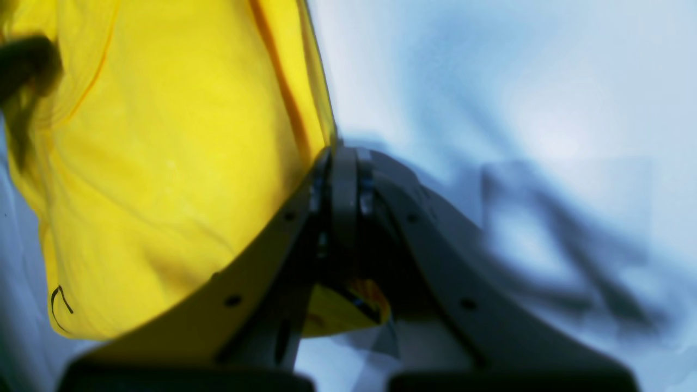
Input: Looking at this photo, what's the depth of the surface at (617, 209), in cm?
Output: ~10.2 centimeters
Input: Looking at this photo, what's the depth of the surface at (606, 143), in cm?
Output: ~9.9 centimeters
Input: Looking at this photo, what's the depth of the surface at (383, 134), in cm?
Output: ~12.3 centimeters
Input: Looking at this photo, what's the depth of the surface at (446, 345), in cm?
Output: ~5.7 centimeters
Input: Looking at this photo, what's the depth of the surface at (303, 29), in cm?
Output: ~12.2 centimeters
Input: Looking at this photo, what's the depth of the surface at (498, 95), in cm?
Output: ~10.6 centimeters
